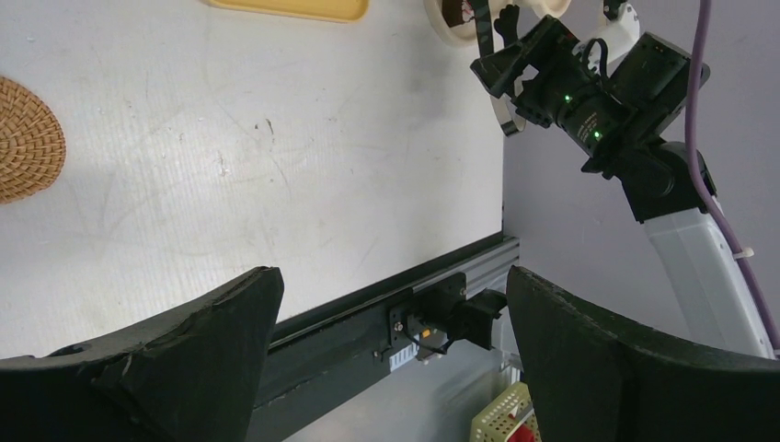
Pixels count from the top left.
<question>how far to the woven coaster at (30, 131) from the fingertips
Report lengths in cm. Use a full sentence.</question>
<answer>The woven coaster at (30, 131) is located 33.2 cm from the end effector's fingertips.</answer>
